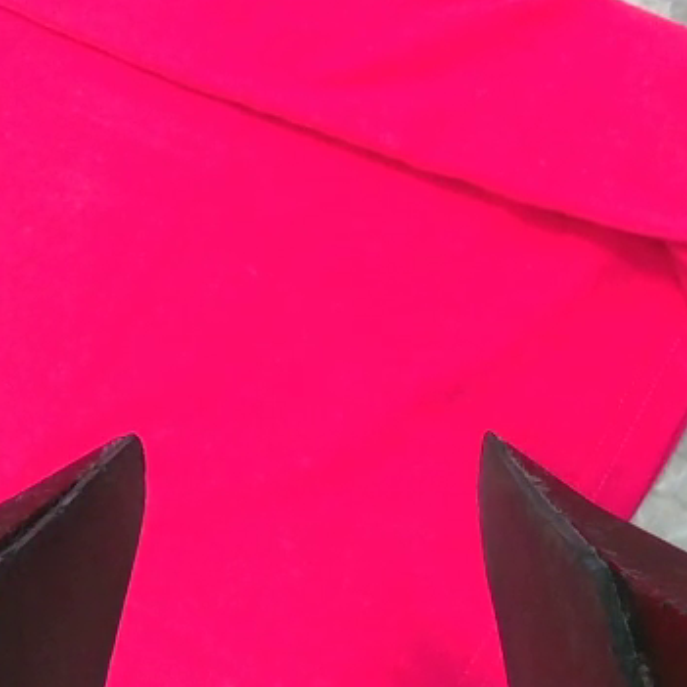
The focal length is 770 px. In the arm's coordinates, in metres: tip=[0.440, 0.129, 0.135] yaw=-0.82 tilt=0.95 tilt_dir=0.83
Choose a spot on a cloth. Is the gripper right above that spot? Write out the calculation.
Cloth: at (265, 184)
Going straight down, the gripper lands at: (363, 440)
Offset right in the image: about -0.034 m
Offset up in the image: about 0.089 m
Image right, in the arm's axes = (cos(yaw), sin(yaw)) = (cos(-0.82), sin(-0.82)) = (0.682, -0.731)
Image up, in the arm's axes = (-sin(yaw), cos(yaw)) = (0.731, 0.682)
Move = offset right * image right + offset up * image up = -0.034 * (0.682, -0.731) + 0.089 * (0.731, 0.682) = (0.042, 0.086) m
Target = tip + move = (0.440, 0.129) + (0.042, 0.086) = (0.482, 0.215) m
Length of the move = sqrt(0.042^2 + 0.086^2) = 0.096 m
Lined up (within 0.02 m)? 0.096 >= 0.02, so no
